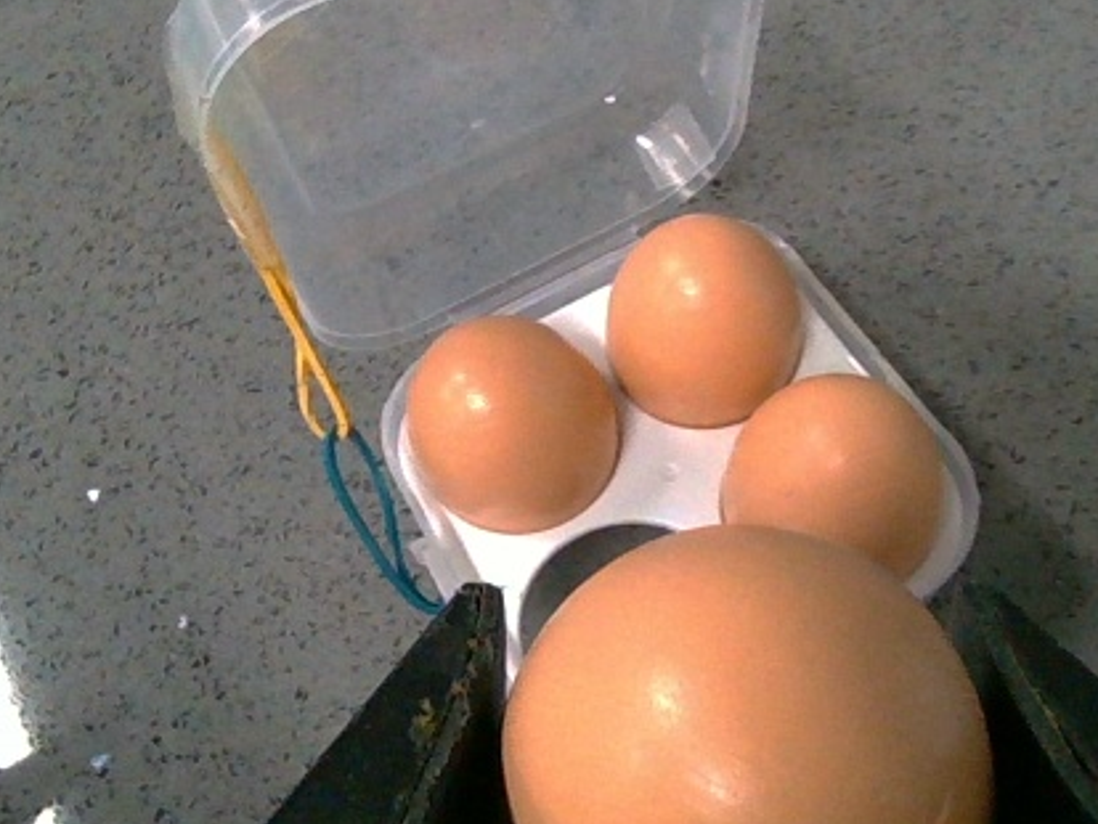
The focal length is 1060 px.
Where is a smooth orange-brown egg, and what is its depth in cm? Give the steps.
Position in the image: (513, 412)
Endpoints: (429, 347), (587, 504)
Span in the image = sqrt((587 - 429)^2 + (504 - 347)^2) = 223 px
Physical span ≈ 4.4 cm
Distance = focal length * physical span / span in the image = 1060 * 4.4 / 223 = 20.9 cm
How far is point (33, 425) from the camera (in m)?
0.275
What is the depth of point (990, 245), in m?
0.284
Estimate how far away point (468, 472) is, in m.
0.203
